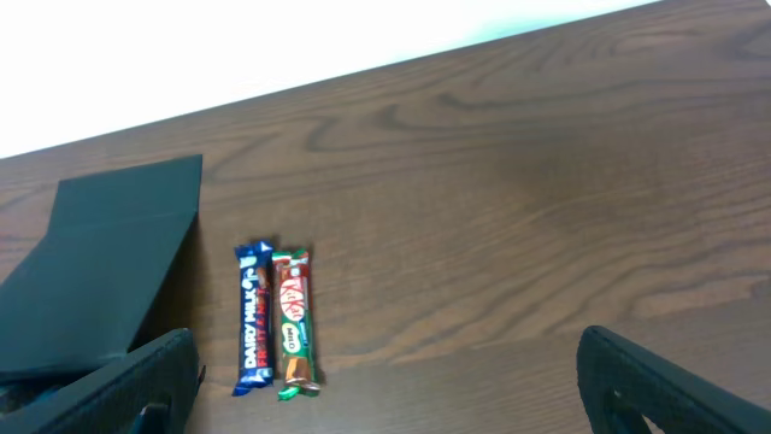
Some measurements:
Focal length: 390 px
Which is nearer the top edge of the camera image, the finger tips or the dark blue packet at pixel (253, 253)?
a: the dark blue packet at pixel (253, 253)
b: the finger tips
a: the dark blue packet at pixel (253, 253)
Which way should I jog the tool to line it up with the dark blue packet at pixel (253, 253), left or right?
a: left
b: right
a: left
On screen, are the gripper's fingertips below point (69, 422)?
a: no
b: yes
a: no
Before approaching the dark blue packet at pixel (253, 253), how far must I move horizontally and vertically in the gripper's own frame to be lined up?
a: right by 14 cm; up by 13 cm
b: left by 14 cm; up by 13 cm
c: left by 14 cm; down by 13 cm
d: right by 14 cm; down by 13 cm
c: left by 14 cm; down by 13 cm
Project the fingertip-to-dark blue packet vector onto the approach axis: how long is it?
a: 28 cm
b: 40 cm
a: 28 cm
